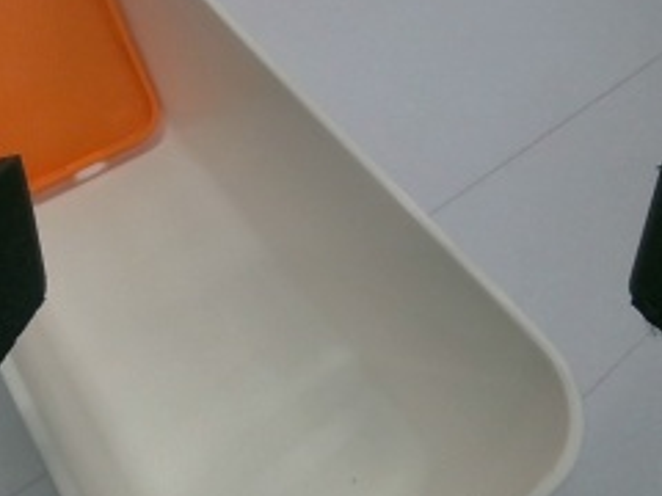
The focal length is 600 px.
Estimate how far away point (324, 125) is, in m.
0.156
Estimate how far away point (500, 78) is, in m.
0.303
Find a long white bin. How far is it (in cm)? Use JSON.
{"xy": [296, 395], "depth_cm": 21.1}
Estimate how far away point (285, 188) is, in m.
0.200
